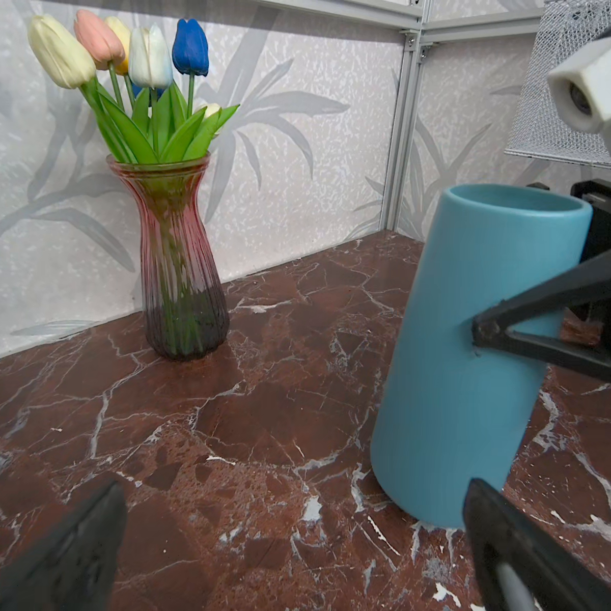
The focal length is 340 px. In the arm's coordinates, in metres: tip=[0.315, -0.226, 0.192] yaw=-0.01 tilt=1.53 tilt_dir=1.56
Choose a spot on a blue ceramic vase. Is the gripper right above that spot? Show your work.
Blue ceramic vase: at (472, 370)
Spot straight below the gripper: below the image
Error right in the image: about 0.104 m
Error up in the image: about 0.094 m
Image right, in the arm's axes = (cos(yaw), sin(yaw)) = (cos(-0.01), sin(-0.01)) = (1.000, -0.010)
Image up, in the arm's axes = (-sin(yaw), cos(yaw)) = (0.010, 1.000)
Move = error right * image right + error up * image up = 0.104 * (1.000, -0.010) + 0.094 * (0.010, 1.000) = (0.105, 0.093) m
New position = tip + move = (0.315, -0.226) + (0.105, 0.093) = (0.420, -0.133) m
Length of the move = sqrt(0.105^2 + 0.093^2) = 0.140 m
Lined up (within 0.02 m)? 0.140 >= 0.02, so no
